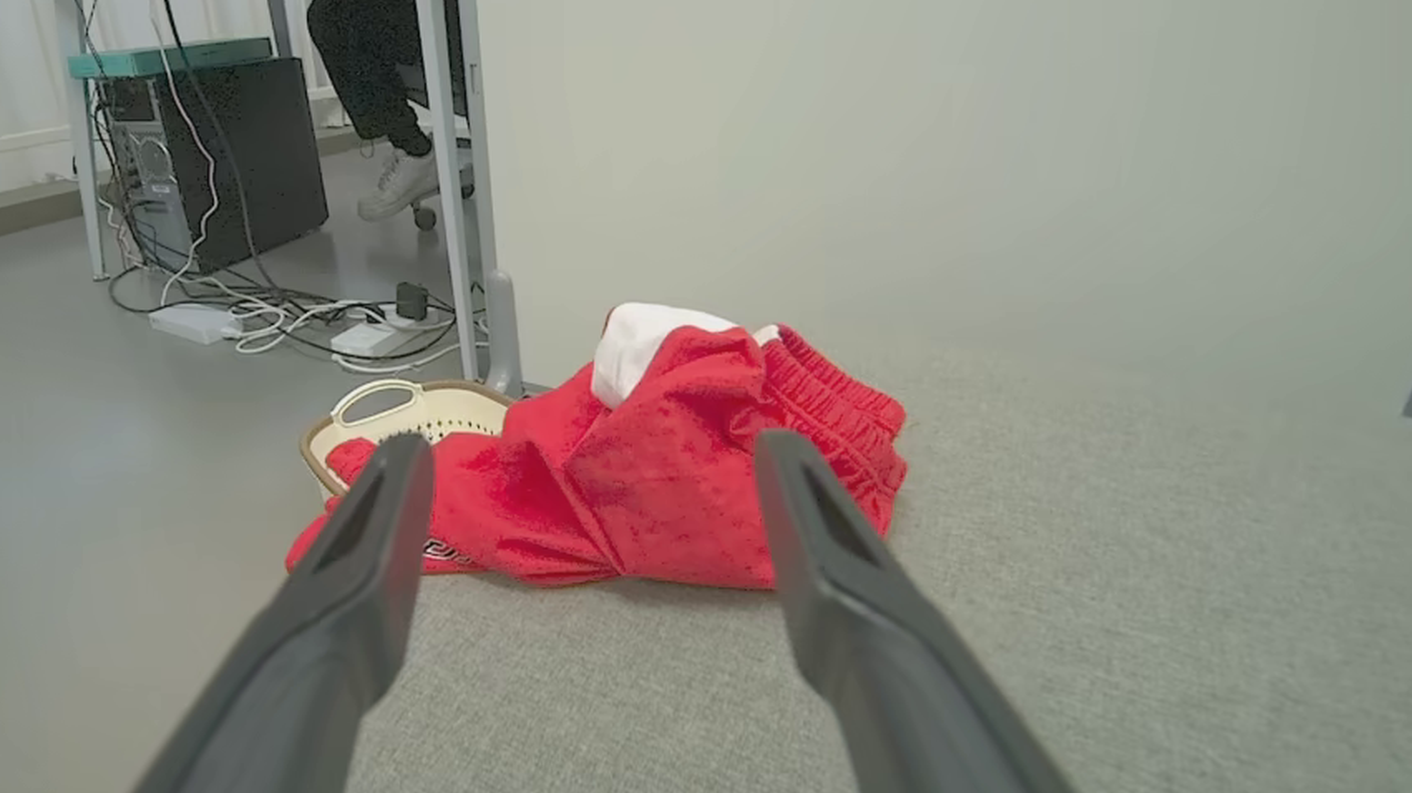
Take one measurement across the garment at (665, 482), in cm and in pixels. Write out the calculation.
Real span ~ 9.6 cm
Edge pixels: (664, 580), (668, 327)
Span in pixels = sqrt((668 - 664)**2 + (580 - 327)**2) = 253 px
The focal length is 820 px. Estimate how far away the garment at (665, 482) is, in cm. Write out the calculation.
Distance = focal length * real span / span in pixels = 820 * 9.6 / 253 = 31.1 cm
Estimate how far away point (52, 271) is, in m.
2.29
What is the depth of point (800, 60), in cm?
83.2
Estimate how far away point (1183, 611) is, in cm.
28.8
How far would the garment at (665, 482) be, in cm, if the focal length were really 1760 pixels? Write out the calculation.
Distance = focal length * real span / span in pixels = 1760 * 9.6 / 253 = 66.8 cm
